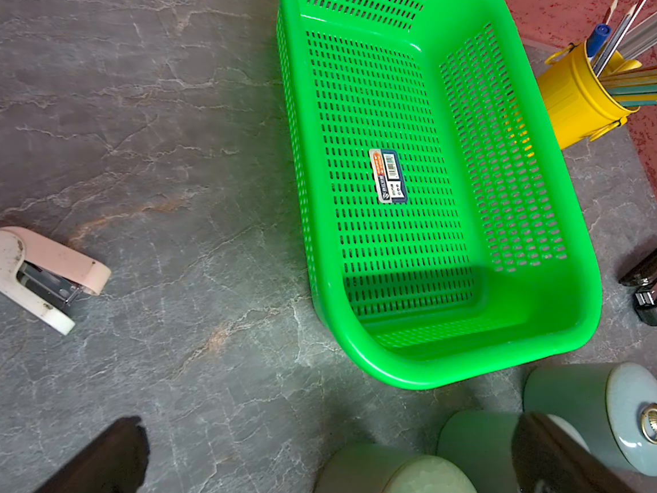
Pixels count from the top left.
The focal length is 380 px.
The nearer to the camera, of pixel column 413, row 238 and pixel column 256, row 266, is pixel column 256, row 266.
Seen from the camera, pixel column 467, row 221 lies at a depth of 41.6 cm.
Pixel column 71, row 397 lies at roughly 23.9 cm from the camera.
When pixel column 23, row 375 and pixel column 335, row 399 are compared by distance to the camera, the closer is pixel column 23, row 375.
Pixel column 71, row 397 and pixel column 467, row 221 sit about 36.9 cm from each other.
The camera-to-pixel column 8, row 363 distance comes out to 23.0 cm.
